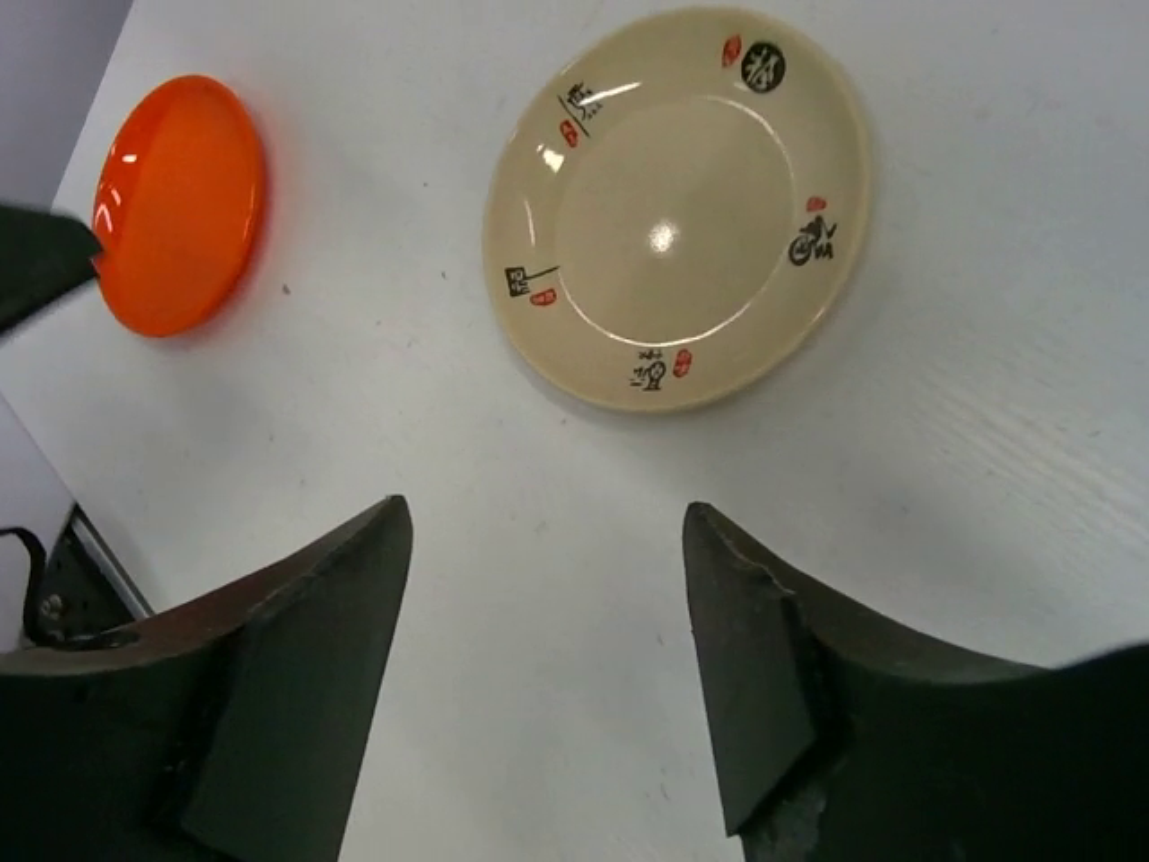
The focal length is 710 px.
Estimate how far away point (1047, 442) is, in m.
0.21
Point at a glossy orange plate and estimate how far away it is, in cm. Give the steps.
Location: (182, 189)
Endpoints: (139, 333), (216, 82)
Apparent size = sqrt((216 - 139)^2 + (333 - 82)^2) = 263 px
Physical size ≈ 14.9 cm
Distance = focal length * physical size / apparent size = 710 * 14.9 / 263 = 40.2 cm
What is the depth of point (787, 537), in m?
0.25
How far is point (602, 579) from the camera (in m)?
0.28
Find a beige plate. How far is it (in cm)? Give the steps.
Location: (679, 202)
Endpoints: (528, 359), (828, 59)
Apparent size = sqrt((828 - 528)^2 + (359 - 59)^2) = 424 px
Physical size ≈ 15.0 cm
Distance = focal length * physical size / apparent size = 710 * 15.0 / 424 = 25.1 cm
